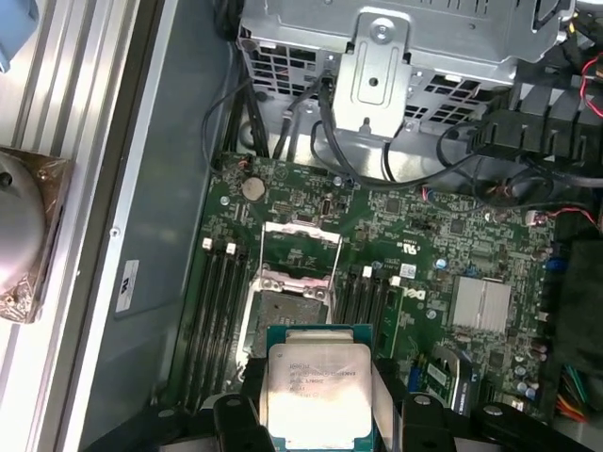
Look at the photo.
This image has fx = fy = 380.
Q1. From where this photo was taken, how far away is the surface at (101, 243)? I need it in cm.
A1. 18.0

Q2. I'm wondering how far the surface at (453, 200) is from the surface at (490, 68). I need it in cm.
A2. 11.2

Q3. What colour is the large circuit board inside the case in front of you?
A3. Green.

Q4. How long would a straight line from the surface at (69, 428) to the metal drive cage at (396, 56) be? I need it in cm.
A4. 28.5

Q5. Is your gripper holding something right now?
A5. Yes, a processor chip.

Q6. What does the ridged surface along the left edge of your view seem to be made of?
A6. It seems to be made of metal, probably aluminium.

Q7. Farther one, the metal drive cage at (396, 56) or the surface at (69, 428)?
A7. metal drive cage at (396, 56)

